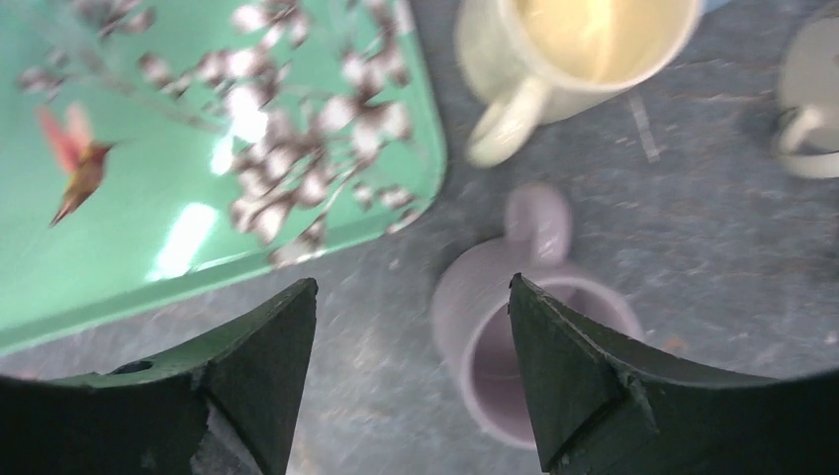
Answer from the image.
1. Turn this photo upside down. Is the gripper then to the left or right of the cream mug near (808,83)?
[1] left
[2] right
[2]
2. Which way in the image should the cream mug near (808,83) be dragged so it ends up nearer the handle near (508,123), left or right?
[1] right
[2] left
[2]
